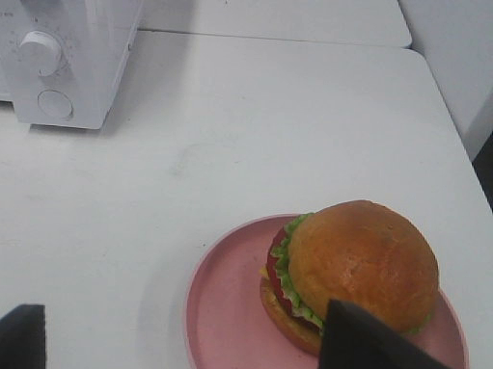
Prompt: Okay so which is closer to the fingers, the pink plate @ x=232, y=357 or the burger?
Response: burger

